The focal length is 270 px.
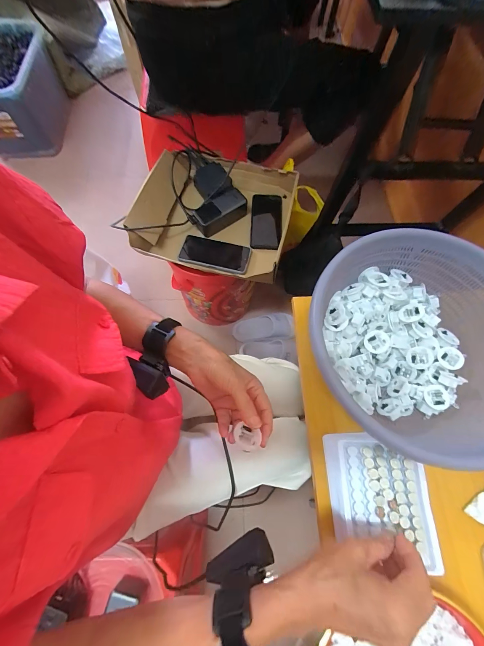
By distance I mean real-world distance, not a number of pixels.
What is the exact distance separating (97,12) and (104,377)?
162.9 centimetres

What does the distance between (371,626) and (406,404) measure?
249mm

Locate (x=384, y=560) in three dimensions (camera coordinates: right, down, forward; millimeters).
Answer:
(137, 227, 260)

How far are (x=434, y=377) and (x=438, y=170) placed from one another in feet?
1.528

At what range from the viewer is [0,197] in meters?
0.192

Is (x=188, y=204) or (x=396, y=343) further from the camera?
(x=188, y=204)

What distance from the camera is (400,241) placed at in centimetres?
37.5

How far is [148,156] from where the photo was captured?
30.28 inches

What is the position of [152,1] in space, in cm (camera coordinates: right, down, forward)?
(-13.6, -49.1, 41.6)

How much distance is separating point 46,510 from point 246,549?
0.205 m

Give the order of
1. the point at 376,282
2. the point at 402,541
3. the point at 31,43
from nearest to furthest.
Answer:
the point at 402,541 < the point at 376,282 < the point at 31,43

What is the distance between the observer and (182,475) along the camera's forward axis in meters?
0.407

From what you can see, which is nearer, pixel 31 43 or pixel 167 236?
pixel 167 236

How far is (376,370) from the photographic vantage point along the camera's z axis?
0.399m

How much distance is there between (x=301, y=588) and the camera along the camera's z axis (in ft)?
0.760

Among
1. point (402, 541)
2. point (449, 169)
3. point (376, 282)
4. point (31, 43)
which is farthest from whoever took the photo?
point (31, 43)

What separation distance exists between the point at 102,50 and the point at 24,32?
29.5 centimetres

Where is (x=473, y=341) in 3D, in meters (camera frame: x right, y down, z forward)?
(0.339, 0.027, 0.398)

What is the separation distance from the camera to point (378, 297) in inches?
15.78

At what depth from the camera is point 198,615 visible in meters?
0.247

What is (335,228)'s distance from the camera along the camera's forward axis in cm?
71.3

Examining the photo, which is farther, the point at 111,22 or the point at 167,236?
the point at 111,22

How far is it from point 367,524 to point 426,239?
1.188 feet
